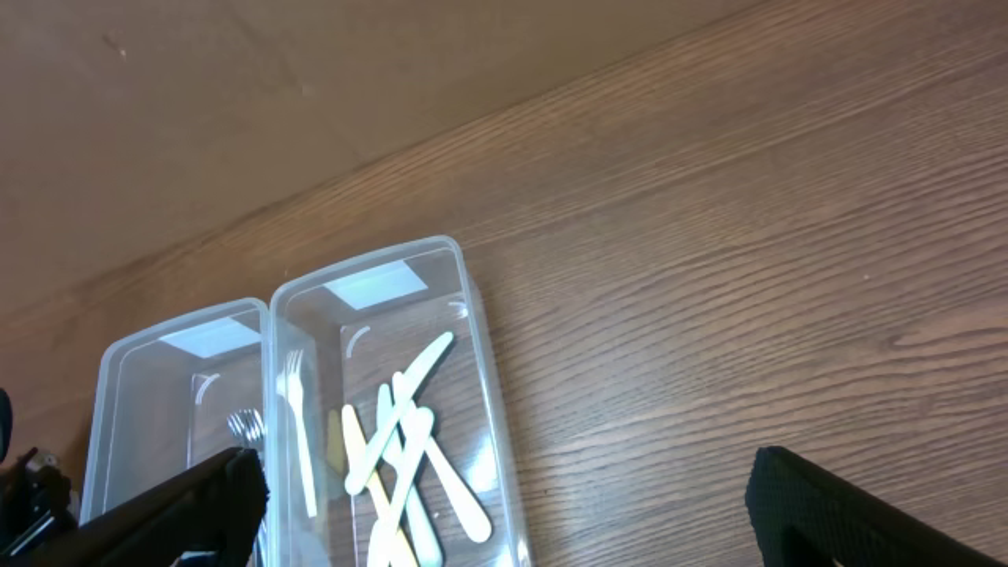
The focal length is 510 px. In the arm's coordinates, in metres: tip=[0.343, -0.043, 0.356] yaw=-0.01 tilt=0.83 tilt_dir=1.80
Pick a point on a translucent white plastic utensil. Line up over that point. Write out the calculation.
Translucent white plastic utensil: at (474, 520)
Going straight down, the gripper lands at: (609, 477)
Error right in the image ≈ -0.116 m
Error up in the image ≈ -0.036 m
Image right, in the arm's axes = (cos(yaw), sin(yaw)) = (cos(-0.01), sin(-0.01)) = (1.000, -0.010)
Image up, in the arm's axes = (-sin(yaw), cos(yaw)) = (0.010, 1.000)
Move = error right · image right + error up · image up = -0.116 · (1.000, -0.010) + (-0.036) · (0.010, 1.000) = (-0.116, -0.035) m
Goal = tip + move = (0.343, -0.043) + (-0.116, -0.035) = (0.227, -0.078) m
Distance to move = √((-0.116)² + (-0.035)²) = 0.121 m
Lined up before the move (within 0.02 m)? 0.121 ≥ 0.02, so no
